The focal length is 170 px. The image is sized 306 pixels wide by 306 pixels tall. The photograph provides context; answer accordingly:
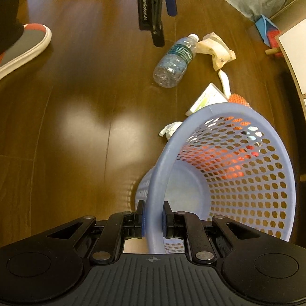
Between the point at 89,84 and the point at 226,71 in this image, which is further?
the point at 226,71

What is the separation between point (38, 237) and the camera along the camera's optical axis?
0.190ft

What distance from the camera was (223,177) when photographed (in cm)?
24.9

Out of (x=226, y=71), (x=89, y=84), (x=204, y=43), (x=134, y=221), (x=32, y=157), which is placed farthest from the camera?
(x=226, y=71)

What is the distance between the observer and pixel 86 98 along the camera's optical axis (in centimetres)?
33.6

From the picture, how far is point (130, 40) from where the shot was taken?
1.315 feet

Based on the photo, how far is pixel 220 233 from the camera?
0.238 ft

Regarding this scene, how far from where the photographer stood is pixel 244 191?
0.734 ft

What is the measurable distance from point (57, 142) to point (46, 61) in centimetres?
20.4

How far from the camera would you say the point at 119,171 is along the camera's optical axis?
0.337 meters

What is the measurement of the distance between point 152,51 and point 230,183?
375mm

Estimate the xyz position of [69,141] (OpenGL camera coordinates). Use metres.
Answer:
(-0.157, 0.024, -0.310)

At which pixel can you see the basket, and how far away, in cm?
(221, 169), 24.6 cm

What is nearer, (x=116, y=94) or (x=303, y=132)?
(x=116, y=94)

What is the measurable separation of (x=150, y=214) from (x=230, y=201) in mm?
180

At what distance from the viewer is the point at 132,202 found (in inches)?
13.23

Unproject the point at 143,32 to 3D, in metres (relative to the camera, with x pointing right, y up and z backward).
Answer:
(-0.026, 0.342, -0.422)

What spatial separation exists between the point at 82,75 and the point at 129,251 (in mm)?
374
